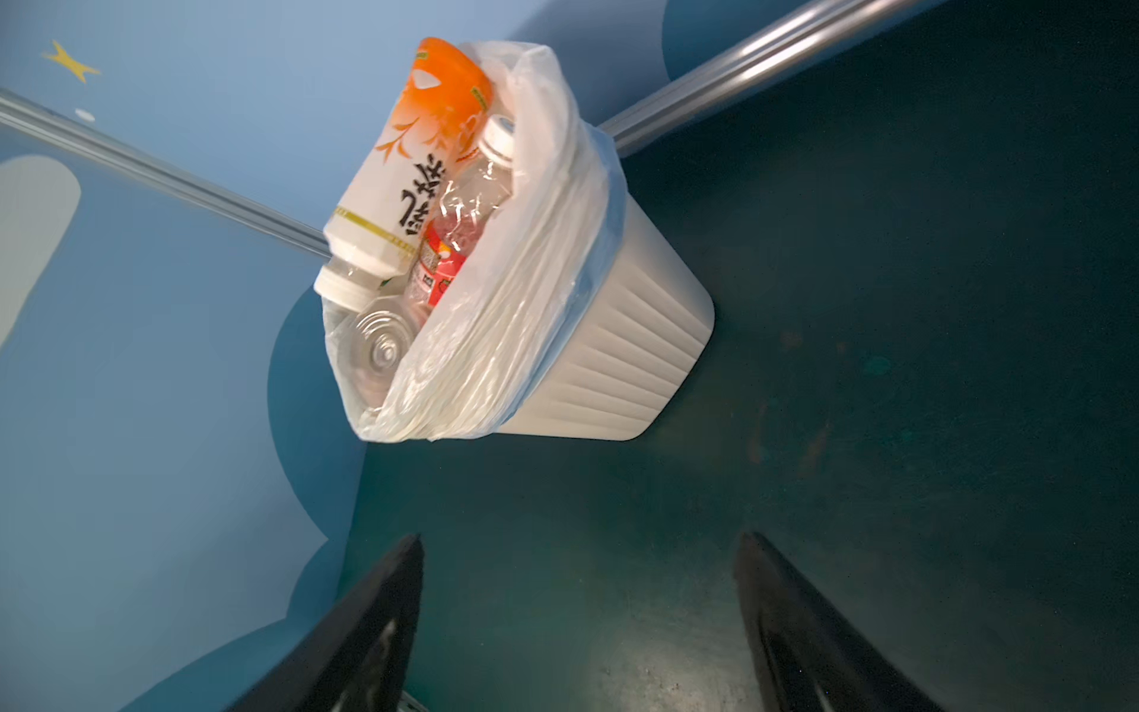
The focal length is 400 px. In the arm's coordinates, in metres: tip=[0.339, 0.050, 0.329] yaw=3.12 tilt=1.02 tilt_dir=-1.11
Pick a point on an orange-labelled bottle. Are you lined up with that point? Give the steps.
Orange-labelled bottle: pixel (425, 154)
Where the gripper would land if it went straight down: (808, 534)
Offset right in the image ≈ -0.148 m
Offset up in the image ≈ 0.232 m
Image right, in the arm's axes = (cos(yaw), sin(yaw)) = (cos(3.12), sin(3.12)) = (-1.000, 0.022)
Image up, in the arm's axes = (-sin(yaw), cos(yaw)) = (-0.022, -1.000)
Move = offset right × image right + offset up × image up = -0.148 × (-1.000, 0.022) + 0.232 × (-0.022, -1.000) = (0.143, -0.235) m
Goal = tip + move = (0.339, 0.050) + (0.143, -0.235) = (0.482, -0.185) m
Distance to move = √(0.143² + (-0.235)²) = 0.275 m
Lined up (within 0.02 m)? 0.275 ≥ 0.02, so no
